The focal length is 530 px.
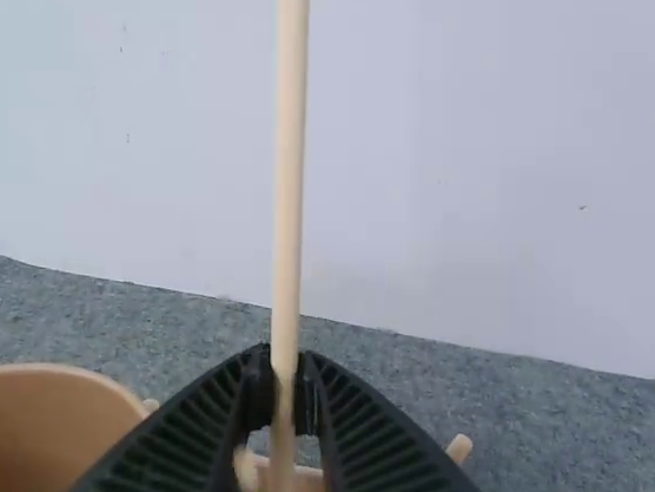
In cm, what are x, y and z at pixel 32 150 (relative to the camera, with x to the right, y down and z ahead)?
(-21.3, -6.9, 38.0)

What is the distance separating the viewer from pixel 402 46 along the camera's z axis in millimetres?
286

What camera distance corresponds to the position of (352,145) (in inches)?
12.80

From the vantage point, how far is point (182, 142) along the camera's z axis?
0.348 meters

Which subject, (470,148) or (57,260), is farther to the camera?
(57,260)

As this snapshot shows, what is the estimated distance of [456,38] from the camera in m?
0.276

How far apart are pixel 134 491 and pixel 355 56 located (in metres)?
0.259

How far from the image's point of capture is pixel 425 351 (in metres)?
0.393

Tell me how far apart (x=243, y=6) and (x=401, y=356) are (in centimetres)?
25.1

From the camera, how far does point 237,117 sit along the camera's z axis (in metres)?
0.329

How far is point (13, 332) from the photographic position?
0.380 meters

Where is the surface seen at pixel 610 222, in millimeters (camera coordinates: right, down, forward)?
(169, -14, 329)

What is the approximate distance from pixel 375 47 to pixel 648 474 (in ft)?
0.975

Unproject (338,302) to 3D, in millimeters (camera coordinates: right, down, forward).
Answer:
(9, 44, 411)

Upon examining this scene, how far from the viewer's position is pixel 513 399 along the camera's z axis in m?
0.362

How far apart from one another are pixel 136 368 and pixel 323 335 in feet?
0.443

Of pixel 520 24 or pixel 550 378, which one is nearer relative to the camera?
pixel 520 24

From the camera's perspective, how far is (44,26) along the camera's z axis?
31.9cm

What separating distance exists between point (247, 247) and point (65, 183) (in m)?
0.144
